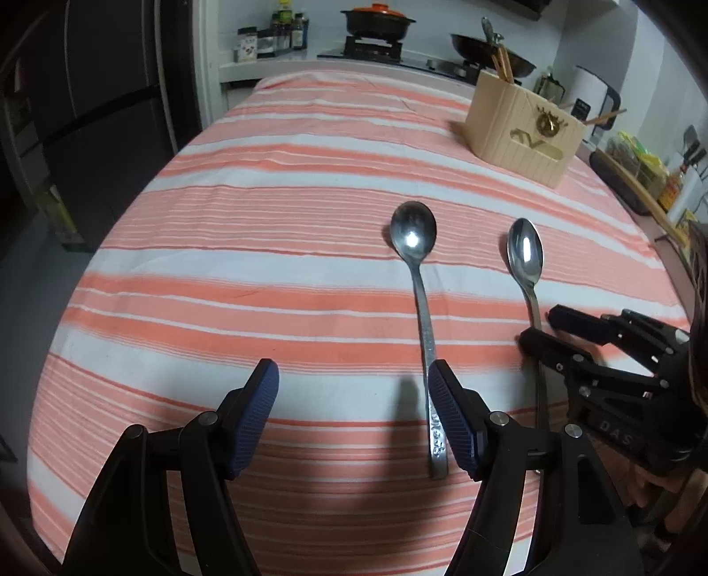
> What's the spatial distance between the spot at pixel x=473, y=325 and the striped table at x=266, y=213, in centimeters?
17.2 cm
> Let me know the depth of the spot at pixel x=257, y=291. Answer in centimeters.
15.9 cm
